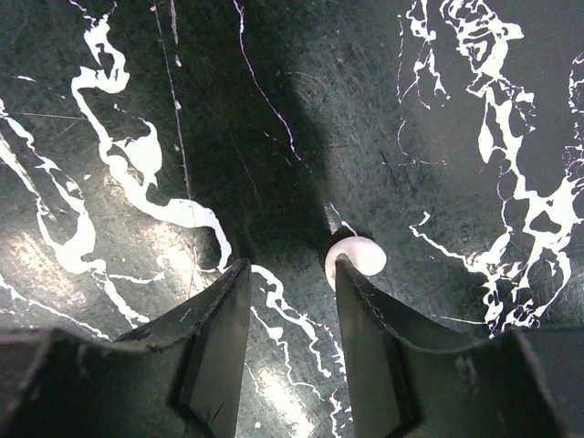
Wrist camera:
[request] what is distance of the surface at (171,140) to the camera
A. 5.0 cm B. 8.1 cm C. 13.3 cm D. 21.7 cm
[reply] C.
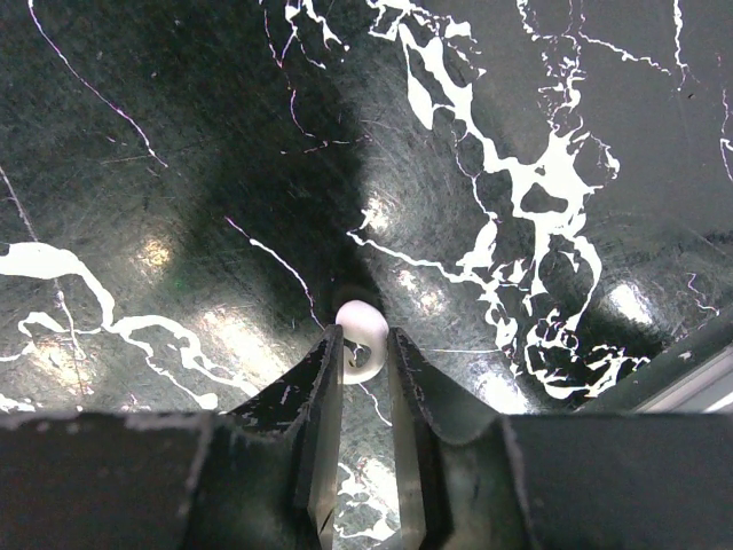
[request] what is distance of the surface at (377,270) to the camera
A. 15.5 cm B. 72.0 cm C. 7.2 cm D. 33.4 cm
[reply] A.
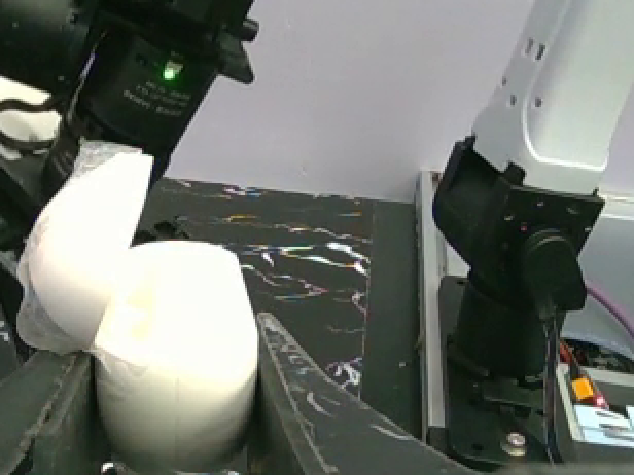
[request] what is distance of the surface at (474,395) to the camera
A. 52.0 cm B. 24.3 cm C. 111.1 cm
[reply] A.
